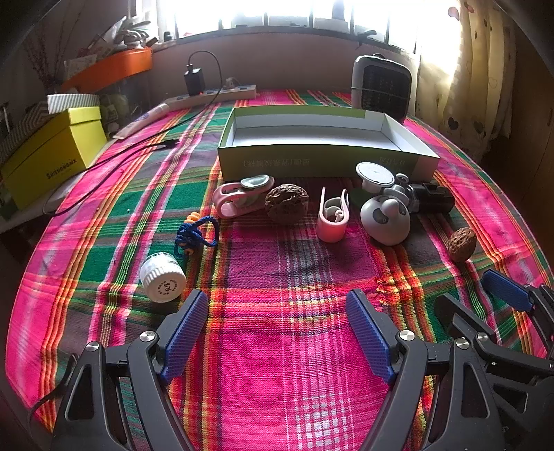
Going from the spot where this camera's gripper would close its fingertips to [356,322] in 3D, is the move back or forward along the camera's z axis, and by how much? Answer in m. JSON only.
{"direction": "back", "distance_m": 0.036}

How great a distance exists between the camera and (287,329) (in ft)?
0.356

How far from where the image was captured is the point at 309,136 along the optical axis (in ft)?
0.866

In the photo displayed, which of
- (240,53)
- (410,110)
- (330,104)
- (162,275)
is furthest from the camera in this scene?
(410,110)

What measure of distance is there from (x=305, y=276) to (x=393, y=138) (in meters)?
0.270

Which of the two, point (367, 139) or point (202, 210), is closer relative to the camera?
point (202, 210)

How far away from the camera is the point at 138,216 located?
0.172m

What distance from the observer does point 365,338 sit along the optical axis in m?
0.081

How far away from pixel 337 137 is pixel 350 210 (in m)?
0.150

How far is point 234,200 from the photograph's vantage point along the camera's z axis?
15.5 centimetres

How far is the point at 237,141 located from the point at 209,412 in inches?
10.90

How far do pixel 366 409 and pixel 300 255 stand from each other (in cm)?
10.5

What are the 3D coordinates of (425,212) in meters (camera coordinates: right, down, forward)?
(0.144, -0.022, 0.169)

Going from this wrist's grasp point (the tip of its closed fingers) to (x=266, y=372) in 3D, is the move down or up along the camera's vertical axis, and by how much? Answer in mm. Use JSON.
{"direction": "down", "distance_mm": 35}

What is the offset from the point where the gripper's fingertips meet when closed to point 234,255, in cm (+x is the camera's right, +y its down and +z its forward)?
(-2.8, -2.1, 1.1)

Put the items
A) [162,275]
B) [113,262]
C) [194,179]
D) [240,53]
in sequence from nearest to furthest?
[162,275] → [113,262] → [194,179] → [240,53]

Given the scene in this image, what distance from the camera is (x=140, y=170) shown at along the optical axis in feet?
0.740

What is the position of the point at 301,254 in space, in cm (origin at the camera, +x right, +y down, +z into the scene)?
(1.6, 1.2, 14.2)

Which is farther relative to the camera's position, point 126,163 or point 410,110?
point 410,110

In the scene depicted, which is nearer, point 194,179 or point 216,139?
point 194,179

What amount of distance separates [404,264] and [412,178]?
0.410 ft

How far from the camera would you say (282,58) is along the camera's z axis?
48.1 centimetres

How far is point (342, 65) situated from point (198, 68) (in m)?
0.450

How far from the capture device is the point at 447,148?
0.304 metres

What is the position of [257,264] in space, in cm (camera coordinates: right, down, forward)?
(-1.3, 1.9, 13.7)

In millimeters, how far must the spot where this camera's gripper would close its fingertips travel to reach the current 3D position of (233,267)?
31

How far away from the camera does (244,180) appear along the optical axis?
16.1 cm
